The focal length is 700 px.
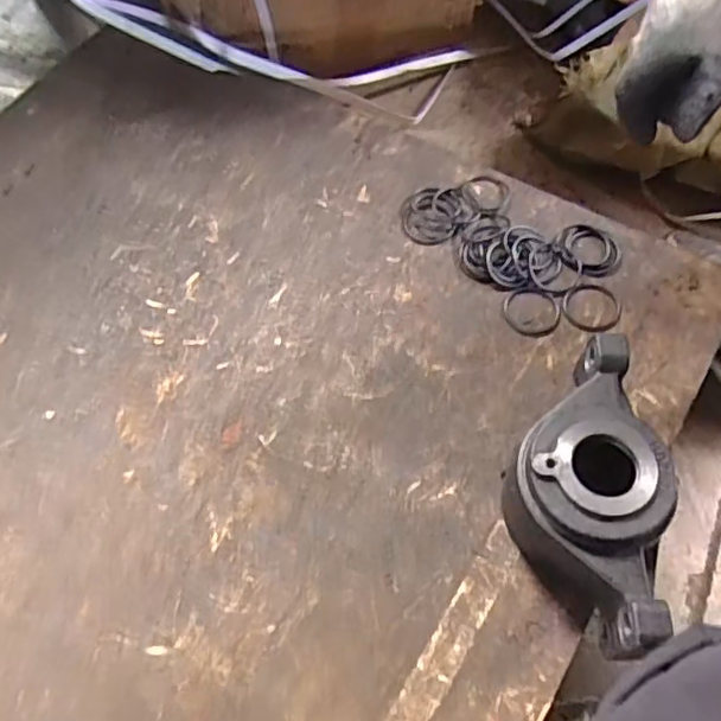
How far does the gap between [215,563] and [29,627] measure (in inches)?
5.84

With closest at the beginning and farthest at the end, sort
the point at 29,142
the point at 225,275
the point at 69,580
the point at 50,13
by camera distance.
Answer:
1. the point at 69,580
2. the point at 225,275
3. the point at 29,142
4. the point at 50,13

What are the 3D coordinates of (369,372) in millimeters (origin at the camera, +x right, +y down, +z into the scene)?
(8, 12, 651)

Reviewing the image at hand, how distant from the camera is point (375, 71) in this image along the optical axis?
3.368 feet

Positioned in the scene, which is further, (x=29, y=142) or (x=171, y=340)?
(x=29, y=142)

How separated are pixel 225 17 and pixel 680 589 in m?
0.838

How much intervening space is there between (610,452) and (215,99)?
66.7 centimetres

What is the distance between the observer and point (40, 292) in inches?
27.65

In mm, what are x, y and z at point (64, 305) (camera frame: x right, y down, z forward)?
(-295, -55, 697)

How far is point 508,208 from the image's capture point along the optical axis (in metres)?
0.741

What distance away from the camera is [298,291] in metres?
0.698

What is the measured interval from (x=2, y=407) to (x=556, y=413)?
1.612ft

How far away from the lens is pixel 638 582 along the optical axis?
0.468m

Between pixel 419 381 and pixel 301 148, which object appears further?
pixel 301 148

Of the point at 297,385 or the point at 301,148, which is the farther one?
the point at 301,148

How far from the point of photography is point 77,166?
80.5cm

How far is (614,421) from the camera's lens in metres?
0.504

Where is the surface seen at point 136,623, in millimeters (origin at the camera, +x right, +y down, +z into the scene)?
(-173, 203, 541)

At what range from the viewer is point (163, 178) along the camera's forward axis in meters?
0.800

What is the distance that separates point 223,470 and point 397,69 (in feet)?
2.329

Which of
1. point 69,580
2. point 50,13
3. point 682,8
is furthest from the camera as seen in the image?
point 50,13

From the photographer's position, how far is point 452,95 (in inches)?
41.52

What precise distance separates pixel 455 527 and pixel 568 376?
177 millimetres
